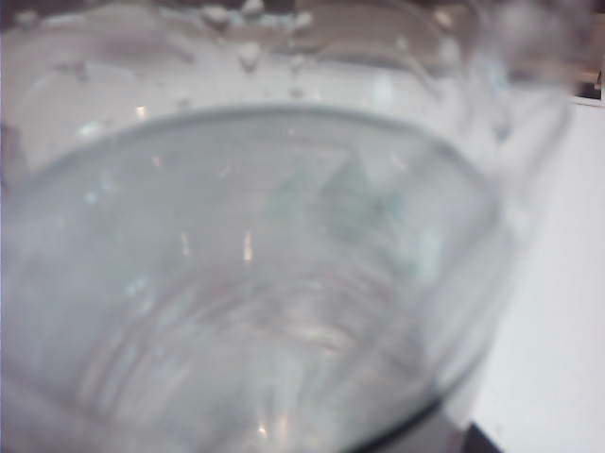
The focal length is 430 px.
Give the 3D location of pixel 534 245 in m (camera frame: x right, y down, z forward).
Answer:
(0.125, 0.011, 0.238)

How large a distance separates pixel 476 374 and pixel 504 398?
0.044ft

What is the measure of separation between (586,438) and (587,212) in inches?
6.04

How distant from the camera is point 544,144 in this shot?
0.334 m

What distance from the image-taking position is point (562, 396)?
16.5 centimetres

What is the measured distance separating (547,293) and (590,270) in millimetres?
31

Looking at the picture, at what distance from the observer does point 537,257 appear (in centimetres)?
23.0

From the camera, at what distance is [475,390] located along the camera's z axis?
0.170 metres

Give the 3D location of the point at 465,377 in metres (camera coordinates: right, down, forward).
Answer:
(0.064, 0.062, 0.176)

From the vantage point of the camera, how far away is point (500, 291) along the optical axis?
21.2 cm

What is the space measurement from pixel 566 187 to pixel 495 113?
0.409ft

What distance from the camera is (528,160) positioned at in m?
0.315

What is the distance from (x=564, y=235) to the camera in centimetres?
24.4

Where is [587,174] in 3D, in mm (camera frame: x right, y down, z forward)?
(191, -35, 296)

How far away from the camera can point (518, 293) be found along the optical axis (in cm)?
20.9

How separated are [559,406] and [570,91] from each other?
0.365 m

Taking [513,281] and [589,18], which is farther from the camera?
[589,18]

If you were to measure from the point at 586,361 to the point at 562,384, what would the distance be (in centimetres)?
1.8

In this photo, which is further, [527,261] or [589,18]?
[589,18]

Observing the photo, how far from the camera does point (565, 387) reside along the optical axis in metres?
0.168
